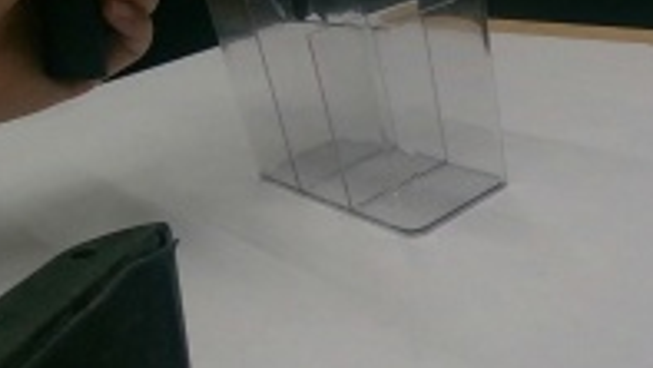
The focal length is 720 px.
What's the depth of point (160, 200) in this frame, in centimeters?
39
Can you measure point (522, 111) to point (160, 200), in centimeters?
20
I'd like to know the distance between point (482, 286) and point (101, 193). (in centimeters)
24
Distance between point (356, 157) and point (366, 223) please
(in centimeters)
3
I want to know how far point (220, 273) is from the camera. (in centimeters)
30
how much deeper in the frame is point (101, 193) than point (356, 157)
(in centimeters)
12
does the camera sit more than 70 cm from point (366, 223)
no
Check which of point (522, 111) and point (482, 286) is farther from the camera.
point (522, 111)
